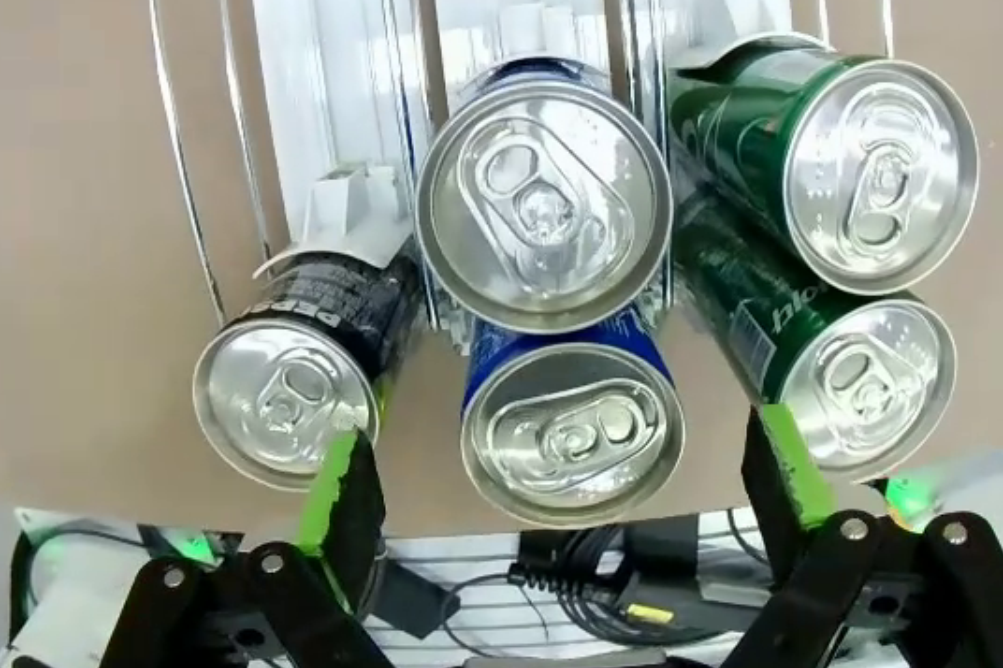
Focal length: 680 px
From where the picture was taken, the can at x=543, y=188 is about 13.1 cm away.
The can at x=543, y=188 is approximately 5.0 cm in width.
